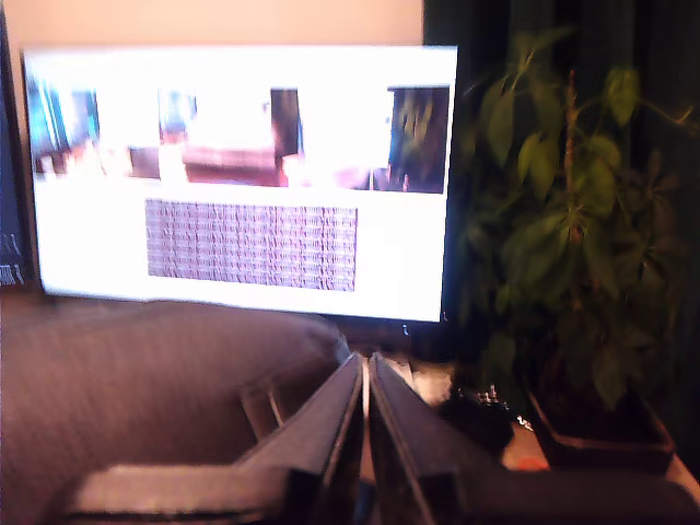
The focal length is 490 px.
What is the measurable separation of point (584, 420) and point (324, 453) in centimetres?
58.5

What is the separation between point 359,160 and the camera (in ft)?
1.886

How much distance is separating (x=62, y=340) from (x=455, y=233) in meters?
0.411

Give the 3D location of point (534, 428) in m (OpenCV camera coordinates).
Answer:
(0.214, 0.197, 0.600)

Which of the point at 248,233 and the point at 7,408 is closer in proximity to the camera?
the point at 7,408

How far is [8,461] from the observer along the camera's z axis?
0.226 meters

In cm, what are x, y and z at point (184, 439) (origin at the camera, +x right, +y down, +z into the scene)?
(-9.7, 9.7, 27.8)

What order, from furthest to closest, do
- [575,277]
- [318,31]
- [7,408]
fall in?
1. [318,31]
2. [575,277]
3. [7,408]

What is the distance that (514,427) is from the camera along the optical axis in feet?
2.006

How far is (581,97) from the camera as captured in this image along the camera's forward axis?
535 mm

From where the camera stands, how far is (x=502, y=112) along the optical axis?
0.536 meters

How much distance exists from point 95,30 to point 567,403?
0.781 m

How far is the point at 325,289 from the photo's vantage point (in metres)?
0.611

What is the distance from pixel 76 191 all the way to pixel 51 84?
13.3 cm

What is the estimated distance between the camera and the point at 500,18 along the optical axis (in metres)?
0.565

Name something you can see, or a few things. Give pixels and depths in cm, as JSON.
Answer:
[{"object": "plant", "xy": [568, 218], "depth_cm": 50.4}, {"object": "backpack", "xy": [142, 384], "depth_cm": 28.9}]

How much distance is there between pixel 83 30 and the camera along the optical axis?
678 mm

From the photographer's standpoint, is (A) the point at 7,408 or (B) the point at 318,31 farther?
(B) the point at 318,31
